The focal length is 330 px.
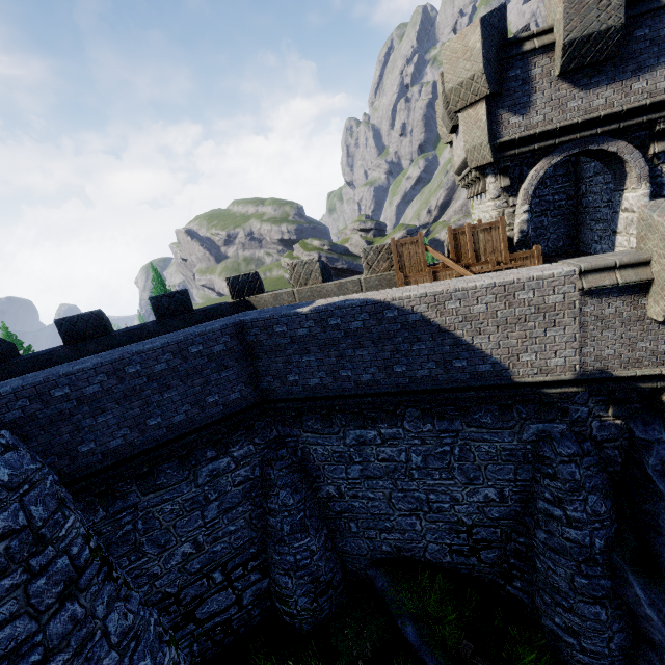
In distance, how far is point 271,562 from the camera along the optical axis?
36.3 feet

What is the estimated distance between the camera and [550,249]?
14523mm

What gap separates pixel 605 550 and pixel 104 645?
11.4 meters

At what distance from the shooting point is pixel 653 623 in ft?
25.5

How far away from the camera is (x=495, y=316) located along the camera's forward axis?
7719 mm

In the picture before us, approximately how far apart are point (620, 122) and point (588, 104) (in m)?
1.05

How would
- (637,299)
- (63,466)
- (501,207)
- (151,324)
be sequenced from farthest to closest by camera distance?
1. (151,324)
2. (501,207)
3. (63,466)
4. (637,299)

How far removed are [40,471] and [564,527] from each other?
12.1 m

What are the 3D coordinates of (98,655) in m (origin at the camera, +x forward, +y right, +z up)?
(6.43, -4.53, -6.24)

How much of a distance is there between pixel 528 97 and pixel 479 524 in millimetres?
12736

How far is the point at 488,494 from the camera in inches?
385

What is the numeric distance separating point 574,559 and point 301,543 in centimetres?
759

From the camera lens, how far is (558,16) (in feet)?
28.5

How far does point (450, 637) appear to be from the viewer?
9.58 m

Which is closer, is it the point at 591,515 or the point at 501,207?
the point at 591,515

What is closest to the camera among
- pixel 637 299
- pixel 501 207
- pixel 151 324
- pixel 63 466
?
pixel 637 299

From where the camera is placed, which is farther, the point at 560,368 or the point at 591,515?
the point at 591,515

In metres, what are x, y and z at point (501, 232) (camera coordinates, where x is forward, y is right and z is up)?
(10.62, 5.39, 3.20)

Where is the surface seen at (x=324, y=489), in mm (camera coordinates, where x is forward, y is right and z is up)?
(11281, -264, -5341)

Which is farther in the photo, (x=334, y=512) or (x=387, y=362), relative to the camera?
(x=334, y=512)

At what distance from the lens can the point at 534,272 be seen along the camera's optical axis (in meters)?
7.34

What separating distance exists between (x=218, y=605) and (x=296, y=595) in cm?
261

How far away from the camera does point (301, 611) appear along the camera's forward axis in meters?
10.9
